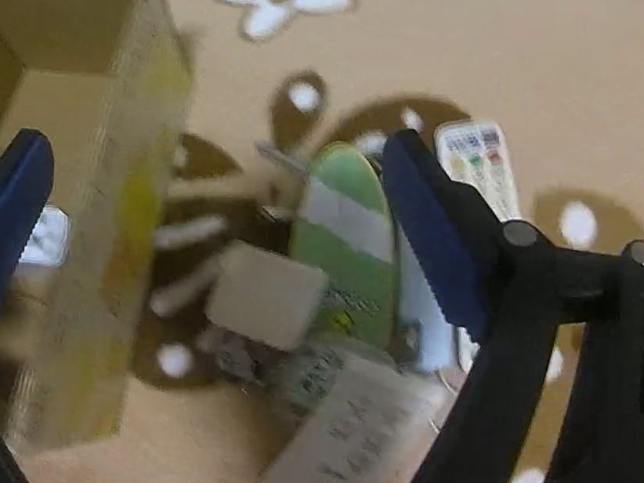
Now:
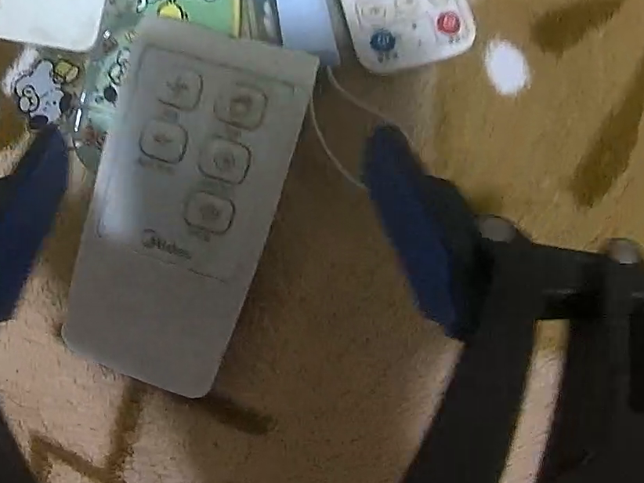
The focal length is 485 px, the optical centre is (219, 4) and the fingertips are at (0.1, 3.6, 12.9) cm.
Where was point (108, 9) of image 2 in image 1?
[308, 326]
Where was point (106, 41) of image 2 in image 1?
[303, 347]
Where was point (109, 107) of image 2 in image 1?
[304, 393]
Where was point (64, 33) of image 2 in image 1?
[271, 338]
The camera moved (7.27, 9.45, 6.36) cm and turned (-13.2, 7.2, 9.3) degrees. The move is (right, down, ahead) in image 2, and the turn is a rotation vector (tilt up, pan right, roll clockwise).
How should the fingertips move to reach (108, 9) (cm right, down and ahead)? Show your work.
Same point in image 1: (308, 326)
Lens distortion: too large to triangulate
Estimated depth ~ 15.6 cm
Right of the camera = (x - centre x) * depth / focal length = (108 - 219) * 15.6 / 485 = -3.6 cm
Down from the camera = (y - centre y) * depth / focal length = (9 - 4) * 15.6 / 485 = 0.2 cm
From the fingertips = (right, down, depth) - fingertips = (-3.6, 0.2, 15.6) - (0.1, 3.6, 12.9) = (-3.7, -3.4, 2.7) cm
Is that point where the fingertips would close? no
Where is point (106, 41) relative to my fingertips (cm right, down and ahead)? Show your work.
Same point in image 1: (303, 347)
Lens distortion: too large to triangulate
Estimated depth ~ 15.2 cm
Right of the camera = (x - centre x) * depth / focal length = (106 - 219) * 15.2 / 485 = -3.5 cm
Down from the camera = (y - centre y) * depth / focal length = (41 - 4) * 15.2 / 485 = 1.2 cm
From the fingertips = (right, down, depth) - fingertips = (-3.5, 1.2, 15.2) - (0.1, 3.6, 12.9) = (-3.6, -2.4, 2.3) cm
Is that point where the fingertips would close? no
